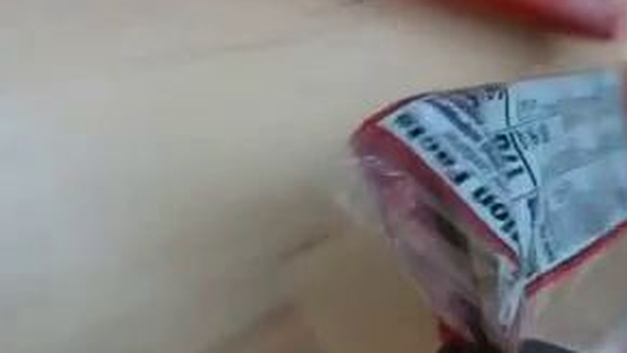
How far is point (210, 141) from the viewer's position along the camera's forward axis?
15.9 centimetres

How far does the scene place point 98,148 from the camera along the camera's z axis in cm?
14.8

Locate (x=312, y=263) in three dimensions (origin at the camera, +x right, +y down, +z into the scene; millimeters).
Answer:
(0, 20, 165)

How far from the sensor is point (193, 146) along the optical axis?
0.157 metres

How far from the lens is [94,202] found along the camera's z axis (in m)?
0.146

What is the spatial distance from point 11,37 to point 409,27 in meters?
0.094

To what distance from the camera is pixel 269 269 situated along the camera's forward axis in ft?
0.523

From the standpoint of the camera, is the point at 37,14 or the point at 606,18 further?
the point at 606,18

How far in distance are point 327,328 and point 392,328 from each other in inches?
0.72

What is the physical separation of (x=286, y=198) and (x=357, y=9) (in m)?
0.054

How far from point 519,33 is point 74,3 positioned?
0.123 meters

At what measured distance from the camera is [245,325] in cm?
15.5

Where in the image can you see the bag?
(530, 182)

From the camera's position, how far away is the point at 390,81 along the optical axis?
0.605 ft

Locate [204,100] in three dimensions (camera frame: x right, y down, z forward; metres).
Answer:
(-0.023, -0.016, 0.161)

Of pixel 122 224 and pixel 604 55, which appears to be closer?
pixel 122 224

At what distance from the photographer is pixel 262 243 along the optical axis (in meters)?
0.160
